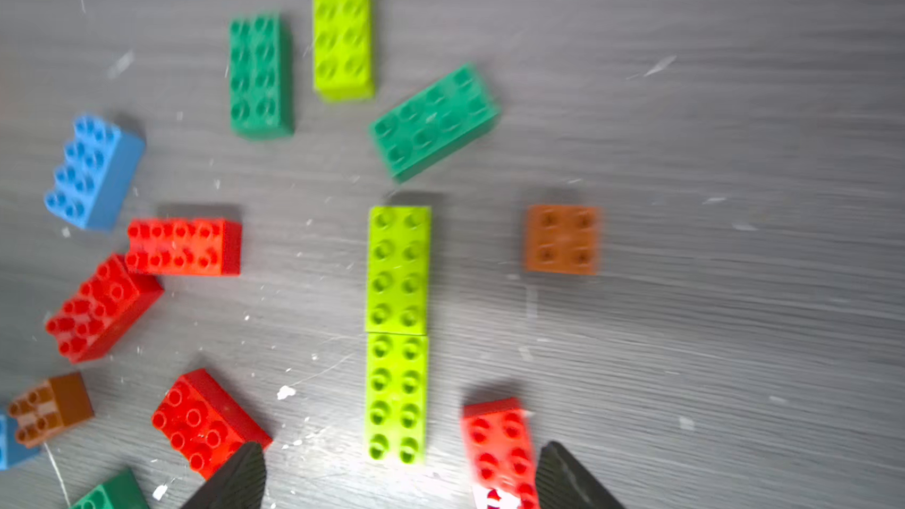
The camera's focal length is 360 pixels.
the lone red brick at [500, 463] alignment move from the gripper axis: Right: 0.045 m; down: 0.077 m.
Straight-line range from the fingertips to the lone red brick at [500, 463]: 0.104 m.
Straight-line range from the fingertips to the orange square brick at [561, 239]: 0.125 m.
